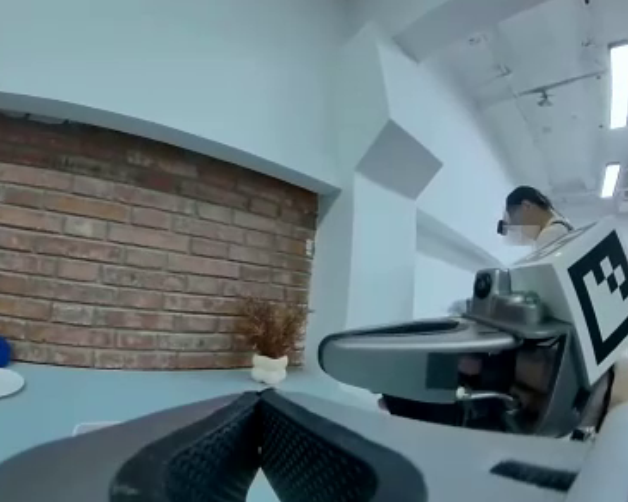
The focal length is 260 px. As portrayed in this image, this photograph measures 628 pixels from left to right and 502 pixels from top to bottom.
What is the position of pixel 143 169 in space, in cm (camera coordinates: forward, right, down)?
(63.5, -48.3, -25.0)

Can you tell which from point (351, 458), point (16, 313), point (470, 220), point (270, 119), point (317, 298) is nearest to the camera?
point (351, 458)

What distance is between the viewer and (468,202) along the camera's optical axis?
6.139 feet

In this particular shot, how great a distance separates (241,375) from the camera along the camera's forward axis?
28.52 inches

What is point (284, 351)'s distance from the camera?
0.72 m

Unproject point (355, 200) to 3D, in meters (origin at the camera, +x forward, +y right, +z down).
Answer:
(0.926, 0.147, -0.178)

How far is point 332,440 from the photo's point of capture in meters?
0.06

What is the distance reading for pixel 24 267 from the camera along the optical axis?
402 millimetres

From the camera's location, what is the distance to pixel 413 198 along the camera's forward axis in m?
1.18

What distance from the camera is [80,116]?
0.46 meters

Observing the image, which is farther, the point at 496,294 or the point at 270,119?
the point at 270,119

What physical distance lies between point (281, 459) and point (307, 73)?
115.3 cm

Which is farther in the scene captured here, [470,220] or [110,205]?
[470,220]

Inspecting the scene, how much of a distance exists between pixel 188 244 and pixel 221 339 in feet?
1.05

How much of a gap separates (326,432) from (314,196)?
3.382 ft

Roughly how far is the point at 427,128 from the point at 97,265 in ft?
4.20

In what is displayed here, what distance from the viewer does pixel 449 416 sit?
133 mm

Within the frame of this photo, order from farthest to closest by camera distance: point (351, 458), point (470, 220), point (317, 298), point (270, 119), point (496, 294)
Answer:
point (470, 220) → point (317, 298) → point (270, 119) → point (496, 294) → point (351, 458)

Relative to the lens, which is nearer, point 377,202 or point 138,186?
point 138,186

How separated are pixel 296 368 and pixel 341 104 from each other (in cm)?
106.5

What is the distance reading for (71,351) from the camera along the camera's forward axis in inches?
18.13

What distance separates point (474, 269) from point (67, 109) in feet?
9.29

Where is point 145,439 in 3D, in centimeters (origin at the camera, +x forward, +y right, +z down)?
(5.2, -4.5, 5.4)
